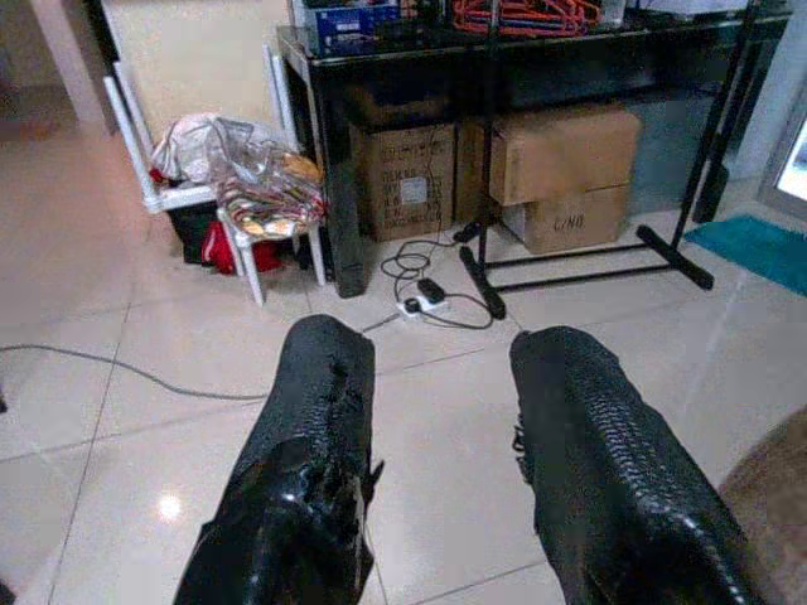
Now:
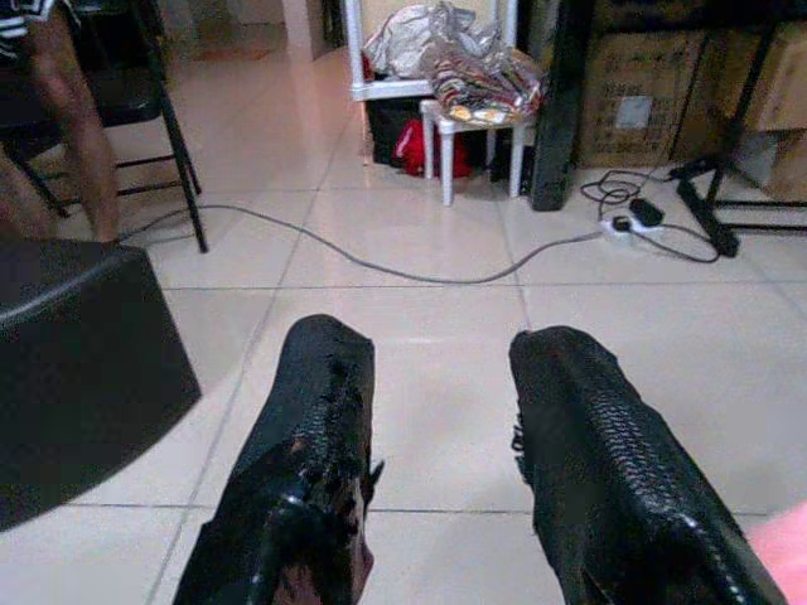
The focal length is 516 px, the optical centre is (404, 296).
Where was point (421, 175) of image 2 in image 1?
[233, 273]
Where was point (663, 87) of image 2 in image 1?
[433, 168]
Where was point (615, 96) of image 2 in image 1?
[396, 179]
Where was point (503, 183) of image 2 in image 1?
[312, 271]
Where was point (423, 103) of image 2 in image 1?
[218, 212]
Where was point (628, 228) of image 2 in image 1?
[418, 309]
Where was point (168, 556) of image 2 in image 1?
out of view
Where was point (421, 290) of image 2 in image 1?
[242, 411]
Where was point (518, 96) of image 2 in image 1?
[303, 206]
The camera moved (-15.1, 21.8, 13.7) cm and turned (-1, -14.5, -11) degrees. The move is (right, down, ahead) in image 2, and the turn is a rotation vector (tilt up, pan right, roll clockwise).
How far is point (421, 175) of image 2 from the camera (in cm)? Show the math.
In image 1: (233, 273)
Lens distortion: small
With the camera's turn undone = (233, 273) rotated by (1, 14.5, 11) degrees = (376, 247)
Parallax in y = 247 - 175 = 72 px
Pixels from centre = 247 - 296 = -49 px
Depth = (focal length * move down - pixels from centre * move ahead) / parallax = (516 * 21.8 - (-49) * 13.7) / 72 = (11248.8 - (-671.3)) / 72 = 11920.1 / 72 = 165.6 cm
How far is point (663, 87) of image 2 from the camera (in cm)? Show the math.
In image 1: (433, 168)
Lens distortion: small
With the camera's turn undone = (433, 168) rotated by (1, 14.5, 11) degrees = (595, 173)
Parallax in y = 173 - 87 = 86 px
Pixels from centre = 173 - 296 = -123 px
Depth = (focal length * move down - pixels from centre * move ahead) / parallax = (516 * 21.8 - (-123) * 13.7) / 86 = (11248.8 - (-1685.1)) / 86 = 12933.9 / 86 = 150.4 cm
